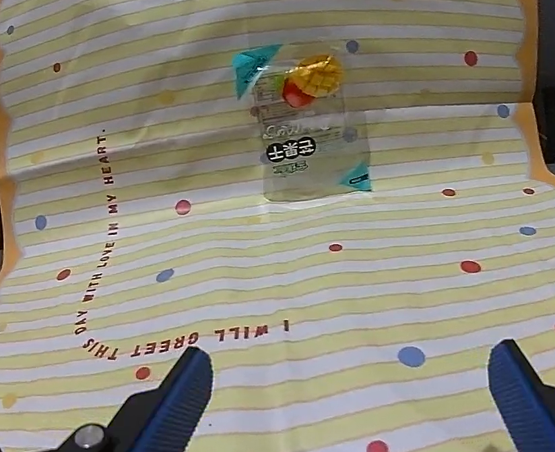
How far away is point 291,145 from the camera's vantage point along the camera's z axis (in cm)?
35.7

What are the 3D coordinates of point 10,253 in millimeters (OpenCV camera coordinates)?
(-289, 24, 378)

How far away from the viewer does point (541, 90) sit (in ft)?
1.248

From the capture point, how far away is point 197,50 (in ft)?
1.102

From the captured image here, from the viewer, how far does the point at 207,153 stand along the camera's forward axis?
374 mm

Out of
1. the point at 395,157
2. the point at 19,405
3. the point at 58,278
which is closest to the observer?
the point at 19,405

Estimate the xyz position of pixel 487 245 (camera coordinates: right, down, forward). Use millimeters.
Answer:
(160, 14, 288)

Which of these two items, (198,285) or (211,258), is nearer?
(198,285)

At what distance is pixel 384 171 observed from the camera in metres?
0.383

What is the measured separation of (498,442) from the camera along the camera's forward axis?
15.5 cm

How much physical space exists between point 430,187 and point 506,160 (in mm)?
97

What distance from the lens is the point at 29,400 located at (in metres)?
0.221

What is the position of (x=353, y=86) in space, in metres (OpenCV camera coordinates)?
(0.065, -0.125, 0.355)

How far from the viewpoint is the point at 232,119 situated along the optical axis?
362 millimetres

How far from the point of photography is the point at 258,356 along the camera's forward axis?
0.732ft

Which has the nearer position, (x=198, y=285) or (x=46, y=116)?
(x=198, y=285)

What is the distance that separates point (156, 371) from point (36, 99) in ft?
1.000

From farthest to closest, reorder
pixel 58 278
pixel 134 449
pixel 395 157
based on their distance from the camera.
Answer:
pixel 395 157 → pixel 58 278 → pixel 134 449

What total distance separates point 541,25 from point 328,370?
1.325 ft

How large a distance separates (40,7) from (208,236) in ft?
0.976

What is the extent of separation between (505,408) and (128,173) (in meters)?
0.366

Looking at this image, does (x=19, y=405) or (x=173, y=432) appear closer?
(x=173, y=432)

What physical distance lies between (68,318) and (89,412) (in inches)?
3.98
